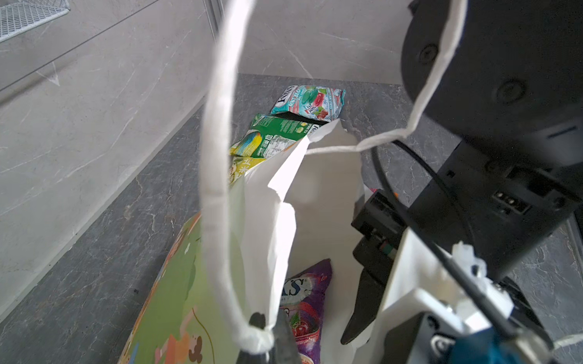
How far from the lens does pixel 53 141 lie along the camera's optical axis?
1.318ft

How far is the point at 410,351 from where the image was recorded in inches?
3.62

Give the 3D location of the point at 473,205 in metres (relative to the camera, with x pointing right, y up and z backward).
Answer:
(0.093, -0.012, -0.144)

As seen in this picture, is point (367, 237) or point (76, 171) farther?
point (76, 171)

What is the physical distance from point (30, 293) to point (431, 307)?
21.53 inches

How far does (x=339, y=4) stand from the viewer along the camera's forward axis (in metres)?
0.622

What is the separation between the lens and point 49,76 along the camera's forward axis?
1.252 feet

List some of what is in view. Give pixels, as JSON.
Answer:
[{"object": "white cord handle", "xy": [219, 162]}]

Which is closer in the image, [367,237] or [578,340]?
[367,237]

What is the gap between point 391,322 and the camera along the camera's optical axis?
107mm

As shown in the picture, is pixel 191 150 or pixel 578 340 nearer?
pixel 578 340

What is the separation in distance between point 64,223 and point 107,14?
1.193 feet

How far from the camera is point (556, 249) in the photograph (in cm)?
36.2

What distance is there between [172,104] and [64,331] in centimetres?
47.8

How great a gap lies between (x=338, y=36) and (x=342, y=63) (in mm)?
65

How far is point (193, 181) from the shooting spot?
1.641 ft

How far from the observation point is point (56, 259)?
1.351ft

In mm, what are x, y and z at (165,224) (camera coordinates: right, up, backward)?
(-221, -70, -437)
